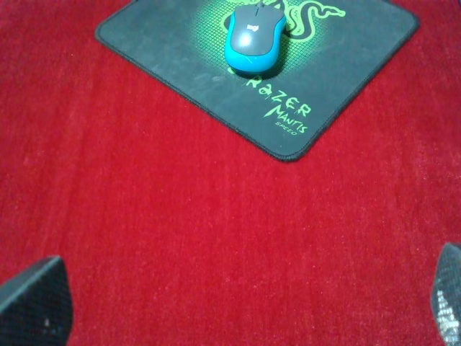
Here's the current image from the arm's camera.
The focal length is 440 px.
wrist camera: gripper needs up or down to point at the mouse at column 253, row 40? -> up
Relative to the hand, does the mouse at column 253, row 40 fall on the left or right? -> right
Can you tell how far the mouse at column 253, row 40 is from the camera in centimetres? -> 42.6
